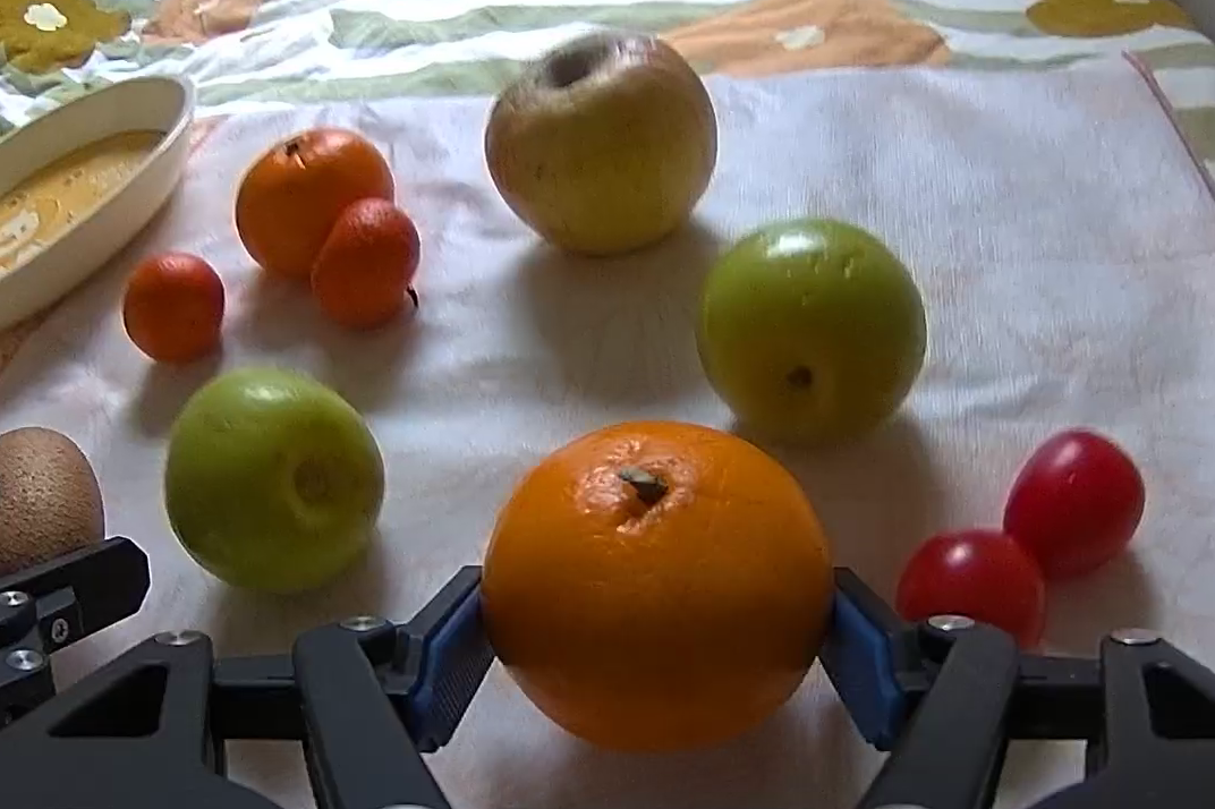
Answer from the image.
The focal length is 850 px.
Question: To pick up the orange at pixel <654, 568>, how wide is it across?
Answer: About 5.2 centimetres, judging by the image.

Question: How far away from the viewer does the orange at pixel <654, 568> sit?
Answer: Somewhere near 11.1 centimetres.

Question: Depth check: which is nearer the camera, the brown kiwi or the pale cloth at pixel <1051, 215>?
Answer: It's the brown kiwi.

